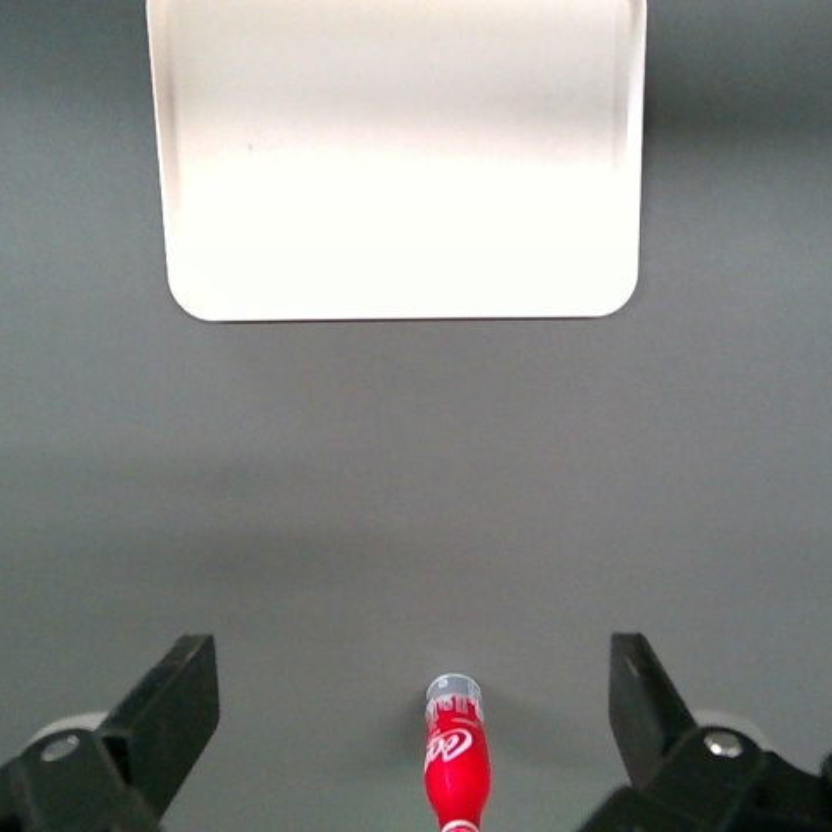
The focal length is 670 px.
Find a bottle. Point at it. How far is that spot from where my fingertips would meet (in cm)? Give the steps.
Where the fingertips would meet: at (406, 646), depth: about 15.5 cm
Bottle: at (458, 761), depth: about 50.9 cm
Forward = object depth - fingertip depth = 50.9 - 15.5 = 35.4 cm
Right of the fingertips: about 1.8 cm
Down from the fingertips: about 21.1 cm
Distance = sqrt(forward^2 + right^2 + down^2) = sqrt(35.4^2 + 1.8^2 + 21.1^2) = 41.3 cm
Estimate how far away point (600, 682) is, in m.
0.619
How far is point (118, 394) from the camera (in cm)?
55.2
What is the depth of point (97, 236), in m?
0.528
